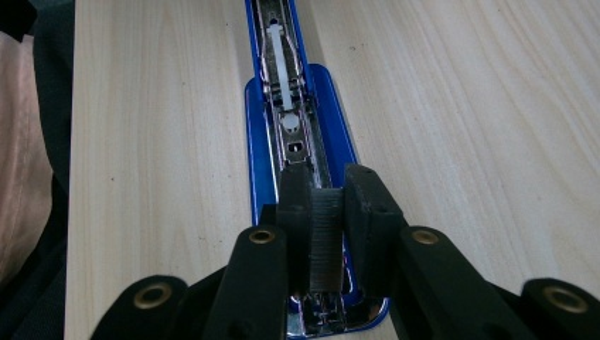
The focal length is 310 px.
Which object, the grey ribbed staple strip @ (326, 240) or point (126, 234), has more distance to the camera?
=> Comparing the grey ribbed staple strip @ (326, 240) with point (126, 234), the object at greater depth is point (126, 234).
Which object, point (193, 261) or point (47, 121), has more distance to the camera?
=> Comparing point (193, 261) with point (47, 121), the object at greater depth is point (47, 121).
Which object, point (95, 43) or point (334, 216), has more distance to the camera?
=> Comparing point (95, 43) with point (334, 216), the object at greater depth is point (95, 43).
